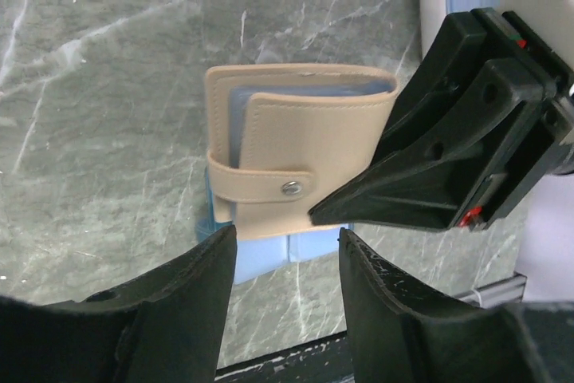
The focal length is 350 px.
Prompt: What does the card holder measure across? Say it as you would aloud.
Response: Eight centimetres.

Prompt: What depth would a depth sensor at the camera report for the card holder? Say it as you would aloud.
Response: Thirteen centimetres.

